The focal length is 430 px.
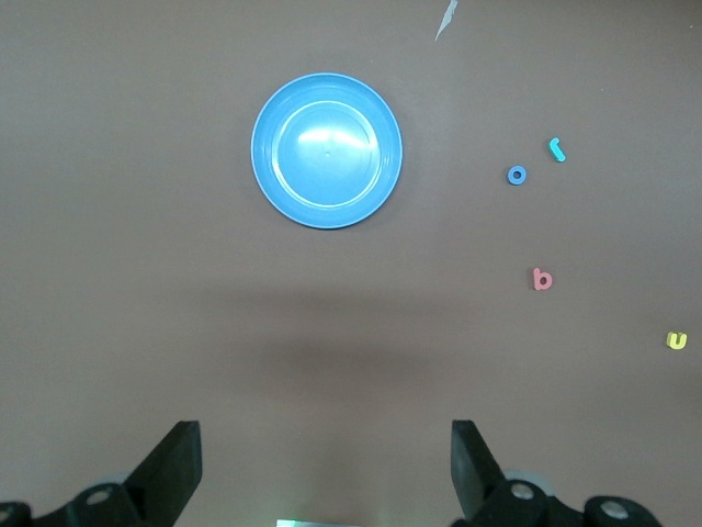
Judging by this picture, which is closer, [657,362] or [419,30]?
[419,30]

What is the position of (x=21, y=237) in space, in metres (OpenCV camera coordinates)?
(-0.470, -0.043, 0.595)

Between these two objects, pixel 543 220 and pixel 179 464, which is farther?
pixel 543 220

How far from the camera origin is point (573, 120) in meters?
0.569

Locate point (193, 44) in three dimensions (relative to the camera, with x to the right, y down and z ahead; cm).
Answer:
(-21.0, -29.2, 55.1)

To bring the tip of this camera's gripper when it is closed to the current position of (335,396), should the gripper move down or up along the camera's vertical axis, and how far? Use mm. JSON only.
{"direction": "down", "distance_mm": 130}

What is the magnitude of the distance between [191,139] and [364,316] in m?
0.341

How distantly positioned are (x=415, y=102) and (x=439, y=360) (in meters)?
0.364

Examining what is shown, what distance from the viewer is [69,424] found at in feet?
2.114

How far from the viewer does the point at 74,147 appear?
0.574 metres

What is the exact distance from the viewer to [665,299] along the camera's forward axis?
0.611 metres

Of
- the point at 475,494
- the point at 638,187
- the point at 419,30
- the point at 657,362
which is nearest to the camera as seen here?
the point at 475,494

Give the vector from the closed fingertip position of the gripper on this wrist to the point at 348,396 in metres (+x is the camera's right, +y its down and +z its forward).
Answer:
(0.001, 0.130, 0.471)

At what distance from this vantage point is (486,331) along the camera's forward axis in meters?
0.619

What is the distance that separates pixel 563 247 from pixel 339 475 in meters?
0.478

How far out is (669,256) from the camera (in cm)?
60.0

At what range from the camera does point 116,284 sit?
23.89 inches

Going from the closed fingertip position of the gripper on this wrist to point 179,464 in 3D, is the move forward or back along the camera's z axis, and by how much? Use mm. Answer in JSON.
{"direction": "back", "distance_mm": 33}

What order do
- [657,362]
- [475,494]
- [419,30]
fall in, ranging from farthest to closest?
[657,362] → [419,30] → [475,494]

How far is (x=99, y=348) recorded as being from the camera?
623 millimetres

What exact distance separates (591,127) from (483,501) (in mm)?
595

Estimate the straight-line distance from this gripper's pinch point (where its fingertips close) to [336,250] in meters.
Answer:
0.443

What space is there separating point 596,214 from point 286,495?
0.623m

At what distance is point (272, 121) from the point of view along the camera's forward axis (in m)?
0.553

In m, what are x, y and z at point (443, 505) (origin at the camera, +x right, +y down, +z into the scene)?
(0.141, 0.374, 0.666)

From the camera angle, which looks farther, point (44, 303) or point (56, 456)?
point (56, 456)

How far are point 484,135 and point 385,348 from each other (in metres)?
0.328
